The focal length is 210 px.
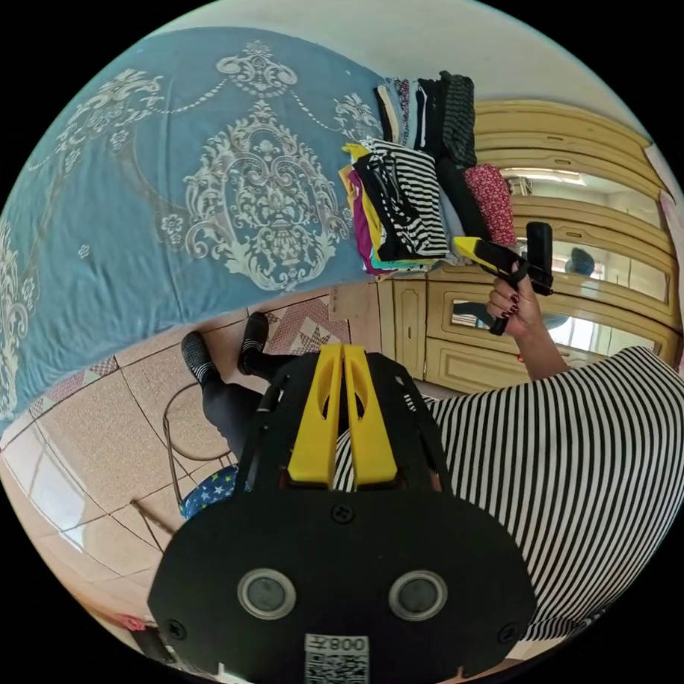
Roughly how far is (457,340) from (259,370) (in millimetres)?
1058

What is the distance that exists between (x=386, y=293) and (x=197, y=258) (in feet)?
4.179

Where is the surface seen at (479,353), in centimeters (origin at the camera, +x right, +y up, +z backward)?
(77.2, -5.7, -102.6)

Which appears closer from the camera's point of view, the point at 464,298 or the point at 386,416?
the point at 386,416

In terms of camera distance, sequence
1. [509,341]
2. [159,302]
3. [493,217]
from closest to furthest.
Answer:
[159,302] → [493,217] → [509,341]

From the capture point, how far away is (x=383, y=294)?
1.442 meters

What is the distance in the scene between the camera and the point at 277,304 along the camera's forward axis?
3.038 feet

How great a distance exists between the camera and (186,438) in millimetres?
722

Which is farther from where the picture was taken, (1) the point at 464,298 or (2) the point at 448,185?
(1) the point at 464,298

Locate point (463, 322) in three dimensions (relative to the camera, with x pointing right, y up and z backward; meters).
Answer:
(0.678, 0.117, -1.059)

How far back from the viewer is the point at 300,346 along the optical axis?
1.066 metres

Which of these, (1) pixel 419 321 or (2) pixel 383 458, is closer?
(2) pixel 383 458

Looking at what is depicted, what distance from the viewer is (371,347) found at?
1.530 m

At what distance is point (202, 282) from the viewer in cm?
28.9

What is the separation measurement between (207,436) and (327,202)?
102.4cm

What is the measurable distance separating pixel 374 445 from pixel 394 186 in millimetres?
508

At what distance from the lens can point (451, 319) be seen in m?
1.113

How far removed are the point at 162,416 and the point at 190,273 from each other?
74.3cm

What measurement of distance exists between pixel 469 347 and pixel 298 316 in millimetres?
955

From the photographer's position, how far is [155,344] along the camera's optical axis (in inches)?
22.41

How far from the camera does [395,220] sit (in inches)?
15.76

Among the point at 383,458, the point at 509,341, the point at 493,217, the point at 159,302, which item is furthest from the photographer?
the point at 509,341

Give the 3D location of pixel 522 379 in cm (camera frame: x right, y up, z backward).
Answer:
(96.0, -18.3, -85.2)
